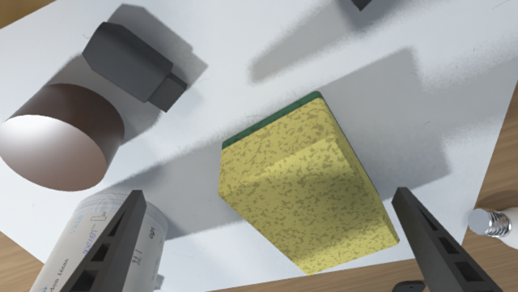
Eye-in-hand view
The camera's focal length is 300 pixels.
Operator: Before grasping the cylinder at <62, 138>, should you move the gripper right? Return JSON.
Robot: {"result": false}
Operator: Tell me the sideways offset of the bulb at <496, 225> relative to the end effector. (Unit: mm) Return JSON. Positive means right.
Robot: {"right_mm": 147}
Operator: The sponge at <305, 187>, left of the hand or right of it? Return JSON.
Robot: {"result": "right"}
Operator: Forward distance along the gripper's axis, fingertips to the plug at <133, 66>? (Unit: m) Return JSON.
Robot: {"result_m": 0.036}
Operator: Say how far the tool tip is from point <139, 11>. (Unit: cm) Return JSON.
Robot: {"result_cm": 9.1}
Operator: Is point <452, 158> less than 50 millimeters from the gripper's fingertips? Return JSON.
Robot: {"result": false}
